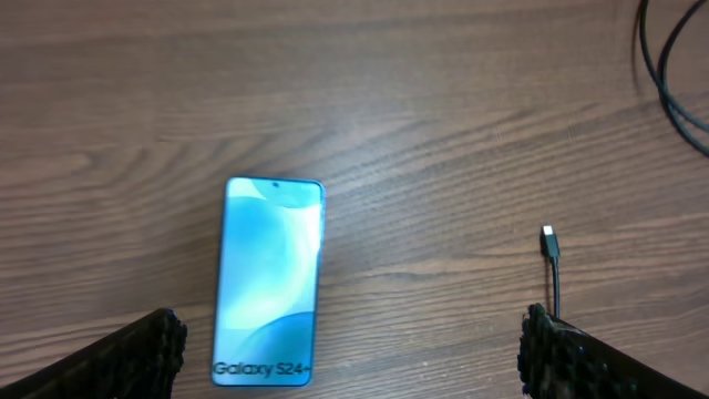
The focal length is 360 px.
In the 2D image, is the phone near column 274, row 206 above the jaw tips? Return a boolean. True
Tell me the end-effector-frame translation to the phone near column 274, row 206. 6.2 centimetres left, 5.4 centimetres down, 17.5 centimetres forward
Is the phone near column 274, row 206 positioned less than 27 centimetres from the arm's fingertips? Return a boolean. True
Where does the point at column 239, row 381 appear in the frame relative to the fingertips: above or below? Below
